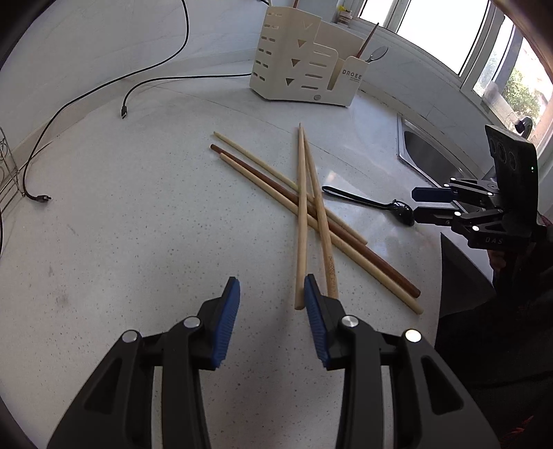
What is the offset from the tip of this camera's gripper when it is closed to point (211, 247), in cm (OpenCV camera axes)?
(-4.3, -2.4, 1.4)

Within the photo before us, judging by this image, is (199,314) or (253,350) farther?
(253,350)

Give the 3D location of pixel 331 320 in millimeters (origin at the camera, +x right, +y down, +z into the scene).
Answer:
(24, 37, 80)

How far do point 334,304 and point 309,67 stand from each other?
1.139 feet

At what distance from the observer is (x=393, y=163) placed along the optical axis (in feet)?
0.936

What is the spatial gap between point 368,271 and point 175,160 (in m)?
0.205

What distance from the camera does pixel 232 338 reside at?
11.5 centimetres

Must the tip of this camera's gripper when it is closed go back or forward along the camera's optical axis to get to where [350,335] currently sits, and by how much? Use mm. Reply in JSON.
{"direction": "back", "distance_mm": 61}

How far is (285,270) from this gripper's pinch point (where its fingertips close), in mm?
21

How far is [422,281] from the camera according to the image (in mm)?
170

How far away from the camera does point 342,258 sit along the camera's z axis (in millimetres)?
164

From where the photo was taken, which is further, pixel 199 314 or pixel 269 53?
pixel 269 53

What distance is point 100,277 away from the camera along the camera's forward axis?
11.0 centimetres

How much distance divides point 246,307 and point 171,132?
209 mm

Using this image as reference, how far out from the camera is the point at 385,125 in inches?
15.55

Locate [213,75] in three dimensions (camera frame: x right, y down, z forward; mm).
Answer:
(-129, -336, 350)

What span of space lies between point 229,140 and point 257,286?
158 millimetres

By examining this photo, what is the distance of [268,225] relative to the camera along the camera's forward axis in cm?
16.5

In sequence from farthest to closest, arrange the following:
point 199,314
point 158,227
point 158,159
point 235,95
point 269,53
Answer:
point 235,95, point 269,53, point 158,159, point 158,227, point 199,314

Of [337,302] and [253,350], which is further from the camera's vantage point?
[253,350]

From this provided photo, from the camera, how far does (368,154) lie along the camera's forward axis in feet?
0.904

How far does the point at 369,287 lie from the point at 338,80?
364mm

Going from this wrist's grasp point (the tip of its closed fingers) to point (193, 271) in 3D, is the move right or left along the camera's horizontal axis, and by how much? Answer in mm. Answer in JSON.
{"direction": "left", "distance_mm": 53}

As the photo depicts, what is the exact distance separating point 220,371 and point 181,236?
0.313 feet

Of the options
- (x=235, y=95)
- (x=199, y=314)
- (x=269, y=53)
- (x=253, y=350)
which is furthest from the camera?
(x=235, y=95)

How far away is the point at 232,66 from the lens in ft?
1.349

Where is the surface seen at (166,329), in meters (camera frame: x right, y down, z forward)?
(-0.065, 0.059, 0.107)
